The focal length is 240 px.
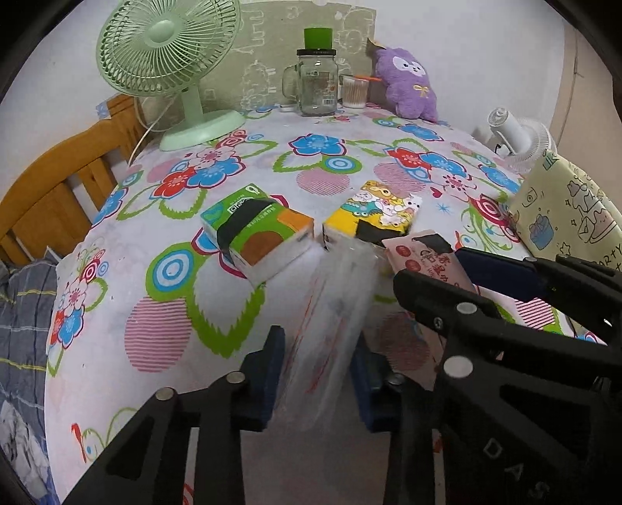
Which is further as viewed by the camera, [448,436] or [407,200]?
[407,200]

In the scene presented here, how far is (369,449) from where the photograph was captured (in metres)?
0.090

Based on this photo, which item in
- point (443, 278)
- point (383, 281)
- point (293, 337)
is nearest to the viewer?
point (443, 278)

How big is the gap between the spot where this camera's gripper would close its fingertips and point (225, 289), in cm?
6.3

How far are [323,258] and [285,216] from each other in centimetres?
3.8

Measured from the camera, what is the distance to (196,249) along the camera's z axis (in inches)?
6.69

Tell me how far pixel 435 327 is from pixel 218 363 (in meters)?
0.109

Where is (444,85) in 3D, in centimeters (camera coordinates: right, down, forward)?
(38.8, -55.3, 46.7)

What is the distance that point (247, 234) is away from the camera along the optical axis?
0.473 ft

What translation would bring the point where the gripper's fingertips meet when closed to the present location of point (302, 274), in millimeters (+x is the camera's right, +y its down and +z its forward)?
(-7, -33, 24)

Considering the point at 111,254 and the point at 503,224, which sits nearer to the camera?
the point at 111,254

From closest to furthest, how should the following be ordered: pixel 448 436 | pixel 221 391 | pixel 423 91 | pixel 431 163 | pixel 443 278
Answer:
pixel 448 436 → pixel 221 391 → pixel 443 278 → pixel 431 163 → pixel 423 91

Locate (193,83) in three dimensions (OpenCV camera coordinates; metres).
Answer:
(-0.176, -0.276, 0.236)

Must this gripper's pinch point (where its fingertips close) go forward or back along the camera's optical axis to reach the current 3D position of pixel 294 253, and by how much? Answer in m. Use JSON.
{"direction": "forward", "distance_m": 0.025}

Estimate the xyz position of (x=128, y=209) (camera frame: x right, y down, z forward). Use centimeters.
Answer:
(-22.0, -7.3, 21.5)

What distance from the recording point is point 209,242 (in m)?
0.174

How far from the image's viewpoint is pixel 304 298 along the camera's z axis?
0.144 meters

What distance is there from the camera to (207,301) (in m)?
0.141

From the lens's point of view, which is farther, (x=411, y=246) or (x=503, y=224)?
(x=503, y=224)

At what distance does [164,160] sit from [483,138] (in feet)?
3.302

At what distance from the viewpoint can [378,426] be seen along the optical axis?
65 millimetres

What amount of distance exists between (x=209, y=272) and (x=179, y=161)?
23.6 cm

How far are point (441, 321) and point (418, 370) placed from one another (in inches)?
2.22

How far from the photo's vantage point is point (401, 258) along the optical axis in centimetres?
11.5

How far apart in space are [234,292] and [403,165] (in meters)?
0.238

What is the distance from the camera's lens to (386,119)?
0.385m

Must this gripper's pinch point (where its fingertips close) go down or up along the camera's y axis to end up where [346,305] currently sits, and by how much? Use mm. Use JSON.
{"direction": "up", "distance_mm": 19}
